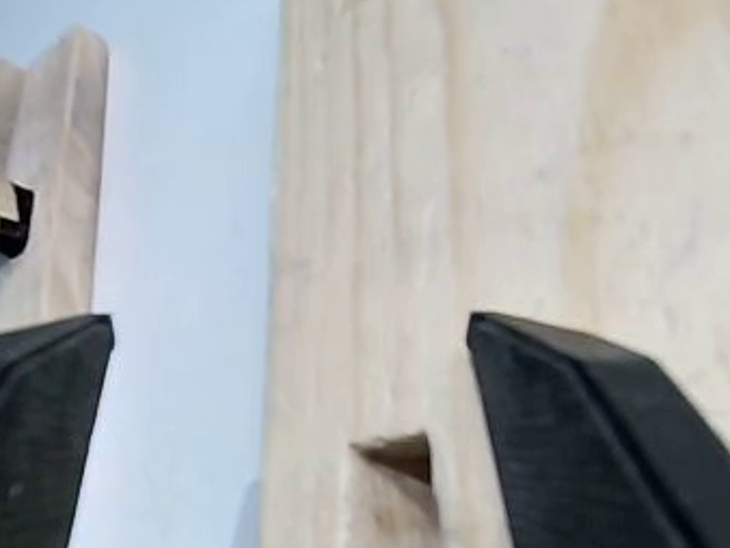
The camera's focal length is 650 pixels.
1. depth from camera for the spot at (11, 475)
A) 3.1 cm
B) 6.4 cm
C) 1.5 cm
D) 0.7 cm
B
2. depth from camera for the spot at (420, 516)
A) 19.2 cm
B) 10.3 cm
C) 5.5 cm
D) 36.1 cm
B
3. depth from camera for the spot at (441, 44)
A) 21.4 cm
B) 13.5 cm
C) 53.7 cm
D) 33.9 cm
B
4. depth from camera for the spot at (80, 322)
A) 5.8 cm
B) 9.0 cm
B
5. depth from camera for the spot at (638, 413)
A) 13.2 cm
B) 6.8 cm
B
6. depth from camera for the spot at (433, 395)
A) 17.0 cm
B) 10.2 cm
B
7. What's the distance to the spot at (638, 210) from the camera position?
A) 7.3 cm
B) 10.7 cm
B
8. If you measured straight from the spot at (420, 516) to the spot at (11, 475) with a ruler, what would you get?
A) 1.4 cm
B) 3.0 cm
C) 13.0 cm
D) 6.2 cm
D
